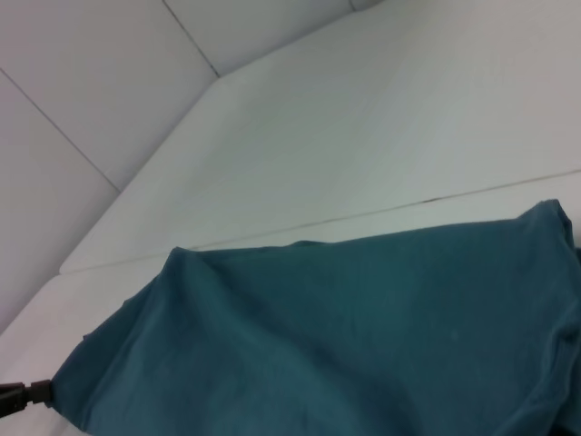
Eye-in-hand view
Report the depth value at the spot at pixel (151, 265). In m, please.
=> 0.723 m
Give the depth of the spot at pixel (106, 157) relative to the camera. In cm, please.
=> 106.6 cm
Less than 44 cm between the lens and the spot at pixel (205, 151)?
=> no
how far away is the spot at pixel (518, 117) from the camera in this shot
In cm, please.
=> 49.4 cm
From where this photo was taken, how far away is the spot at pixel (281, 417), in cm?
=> 37.1 cm
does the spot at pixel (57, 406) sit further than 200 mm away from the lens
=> yes
